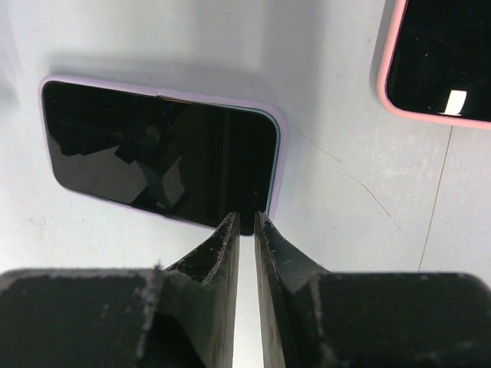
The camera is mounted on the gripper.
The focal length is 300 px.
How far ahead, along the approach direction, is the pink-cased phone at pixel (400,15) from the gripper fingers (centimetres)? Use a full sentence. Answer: The forward distance from the fingertips along the tool axis to the pink-cased phone at pixel (400,15) is 4 cm.
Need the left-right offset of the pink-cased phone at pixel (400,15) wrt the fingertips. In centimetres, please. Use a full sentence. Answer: I need to move sideways to line up with the pink-cased phone at pixel (400,15), and the move is 6 cm to the right.
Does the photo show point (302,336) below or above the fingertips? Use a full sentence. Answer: In the photo, point (302,336) is below the fingertips.
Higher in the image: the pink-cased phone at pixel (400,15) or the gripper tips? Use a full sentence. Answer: The pink-cased phone at pixel (400,15) is higher in the image.
